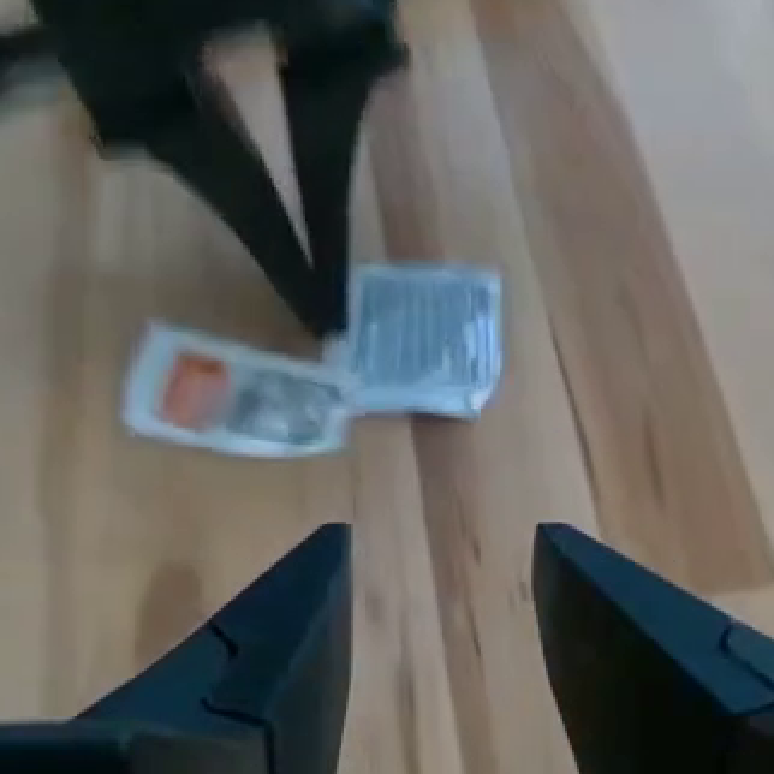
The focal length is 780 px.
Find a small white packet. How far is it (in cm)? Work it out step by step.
Pixel: (229, 397)
Edge pixels: (131, 373), (345, 429)
Span in the image = √((345 - 131)² + (429 - 373)²) = 221 px
True span ≈ 6.2 cm
Distance from the camera = focal length · true span / span in the image = 780 · 6.2 / 221 = 21.9 cm
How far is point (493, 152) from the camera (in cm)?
25.2
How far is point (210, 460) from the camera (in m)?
0.207
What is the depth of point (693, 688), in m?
0.063
